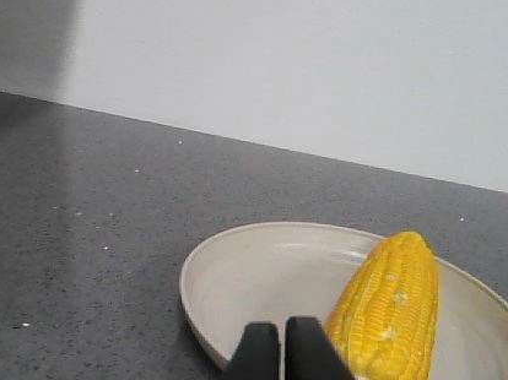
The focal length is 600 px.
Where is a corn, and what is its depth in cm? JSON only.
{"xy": [392, 318], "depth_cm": 31.1}
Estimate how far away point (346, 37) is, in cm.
66.5
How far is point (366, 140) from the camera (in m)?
0.71
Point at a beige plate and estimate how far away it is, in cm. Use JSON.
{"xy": [255, 271], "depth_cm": 40.5}
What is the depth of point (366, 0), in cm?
64.6
